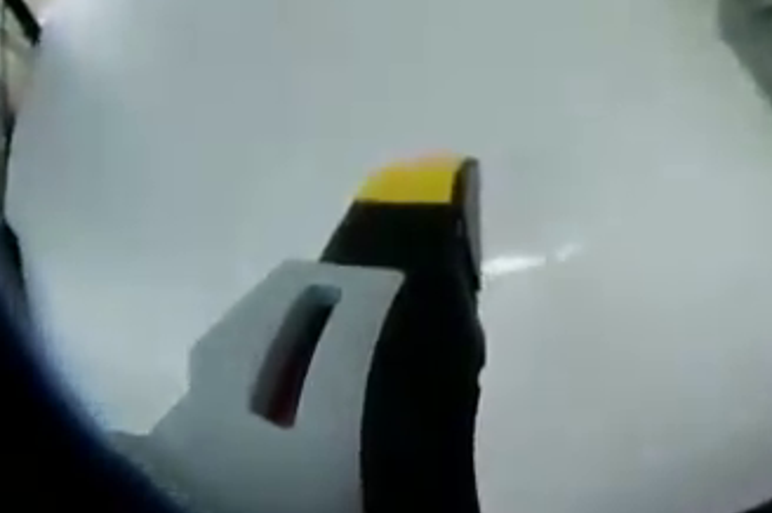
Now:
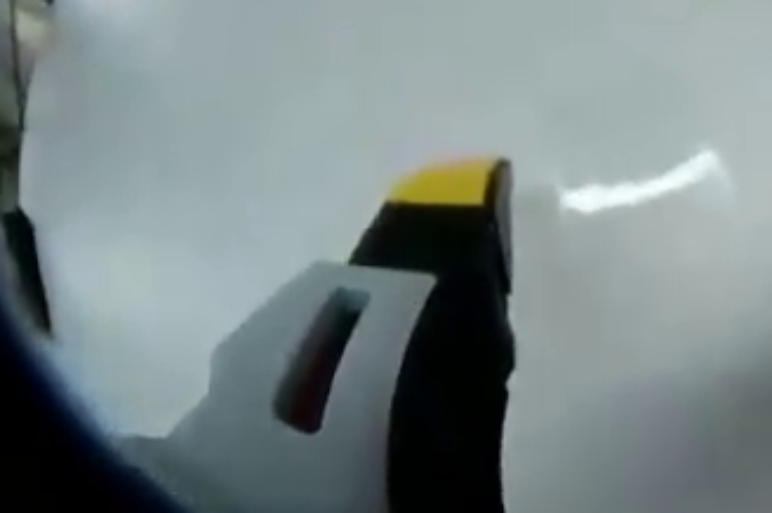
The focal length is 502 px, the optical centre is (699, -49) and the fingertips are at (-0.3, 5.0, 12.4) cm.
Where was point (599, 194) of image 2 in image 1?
[497, 261]
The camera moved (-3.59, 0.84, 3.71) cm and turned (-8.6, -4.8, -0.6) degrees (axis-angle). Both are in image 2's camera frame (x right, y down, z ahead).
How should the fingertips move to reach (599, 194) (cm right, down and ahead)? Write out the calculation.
In image 1: (497, 261)
Lens distortion: too large to triangulate
Depth ≈ 13.5 cm
Right of the camera ≈ -3.0 cm
Down from the camera ≈ 7.3 cm
Offset = (right, down, depth) − fingertips = (-3.0, 7.3, 13.5) − (-0.3, 5.0, 12.4) = (-2.7, 2.3, 1.1) cm
Between the fingers? no
